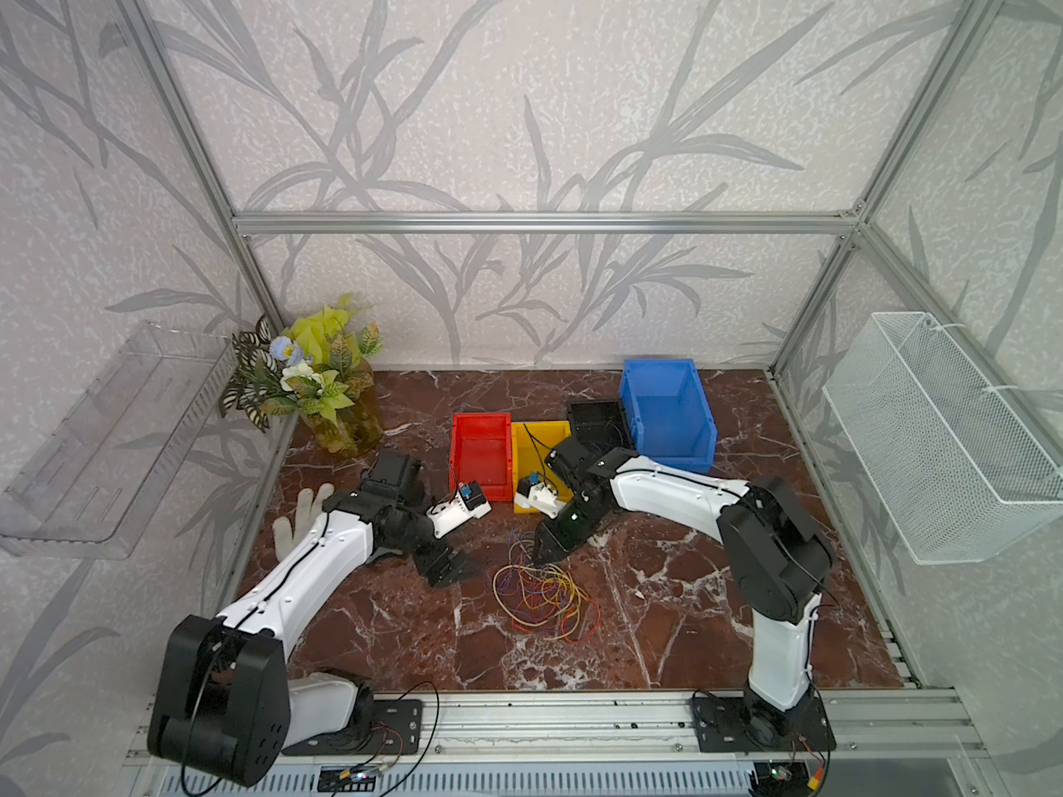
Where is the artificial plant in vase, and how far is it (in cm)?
(314, 368), 91.5 cm
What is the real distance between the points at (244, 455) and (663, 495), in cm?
86.4
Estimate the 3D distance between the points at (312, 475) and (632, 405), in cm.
67.6
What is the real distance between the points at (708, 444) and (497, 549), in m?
0.457
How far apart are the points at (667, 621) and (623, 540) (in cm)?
15.7
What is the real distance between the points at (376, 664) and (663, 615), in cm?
48.3
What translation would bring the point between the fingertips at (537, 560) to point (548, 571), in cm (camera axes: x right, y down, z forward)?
1.8, 1.4, -2.0
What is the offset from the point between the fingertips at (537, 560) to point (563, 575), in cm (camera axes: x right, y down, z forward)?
4.6, 2.2, -1.2
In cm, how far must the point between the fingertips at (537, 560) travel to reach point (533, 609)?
8.1
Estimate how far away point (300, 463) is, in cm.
106.6
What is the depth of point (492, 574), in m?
0.903
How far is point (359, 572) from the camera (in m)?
0.910
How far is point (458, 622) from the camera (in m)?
0.854
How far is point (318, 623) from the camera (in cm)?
85.2
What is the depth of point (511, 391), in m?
1.191
